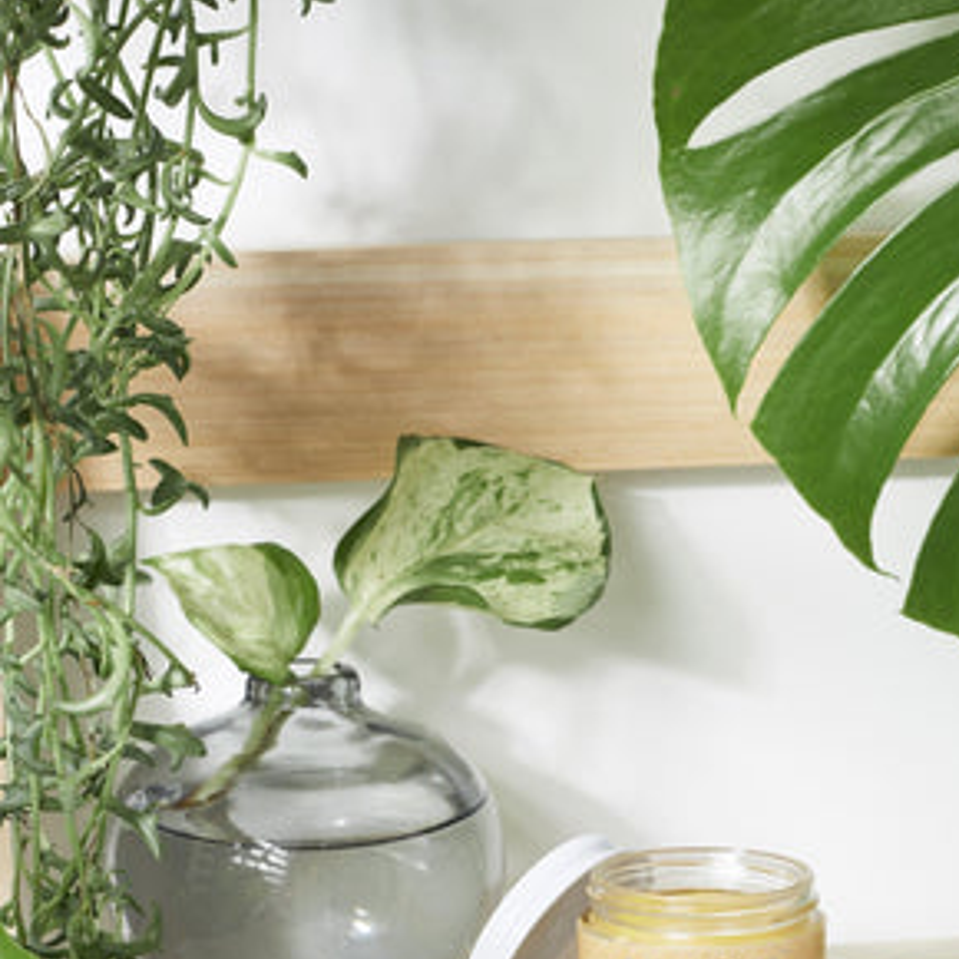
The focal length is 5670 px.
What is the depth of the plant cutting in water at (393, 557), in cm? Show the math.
Endpoints: (182, 794), (607, 577)
Real size ~ 12.6 cm
Size in pixels = sqrt((607 - 182)**2 + (794 - 577)**2) = 477 px
Depth = focal length * real size / size in pixels = 5670 * 12.6 / 477 = 149.8 cm
